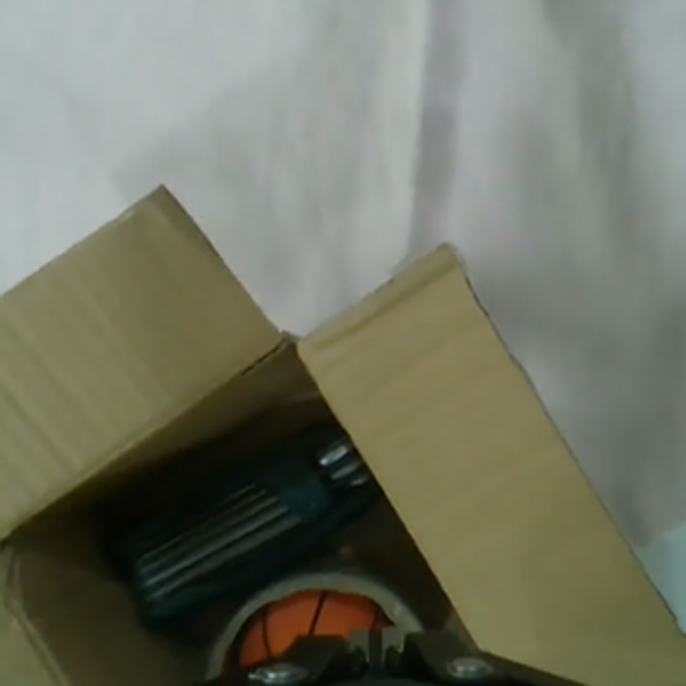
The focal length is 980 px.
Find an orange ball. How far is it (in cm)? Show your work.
Position in the image: (326, 613)
Edge pixels: (241, 639), (371, 601)
Apparent span = sqrt((371 - 241)^2 + (639 - 601)^2) = 135 px
Physical span ≈ 5.1 cm
Distance from the camera = focal length * physical span / apparent span = 980 * 5.1 / 135 = 37.0 cm
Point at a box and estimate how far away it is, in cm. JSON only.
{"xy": [122, 361], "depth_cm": 28.5}
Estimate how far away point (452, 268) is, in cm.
27.2
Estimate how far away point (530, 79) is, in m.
0.45
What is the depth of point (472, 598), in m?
0.28
